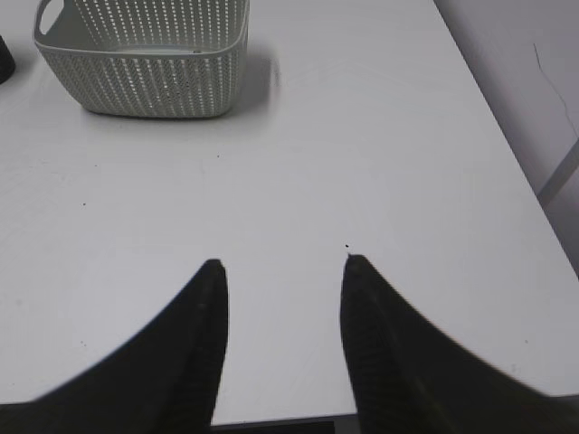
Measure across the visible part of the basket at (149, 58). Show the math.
Actual size ~ 18.9 cm
Edges: (45, 59), (244, 59)
Size in pixels = 244 - 45 = 199 px
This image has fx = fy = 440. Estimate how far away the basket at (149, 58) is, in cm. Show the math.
Distance from the camera = focal length * actual size / size in pixels = 440 * 18.9 / 199 = 41.8 cm
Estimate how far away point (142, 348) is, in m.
0.076
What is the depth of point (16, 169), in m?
0.441
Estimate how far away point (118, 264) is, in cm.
37.6
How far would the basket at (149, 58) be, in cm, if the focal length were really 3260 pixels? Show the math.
Distance from the camera = focal length * actual size / size in pixels = 3260 * 18.9 / 199 = 309.6 cm
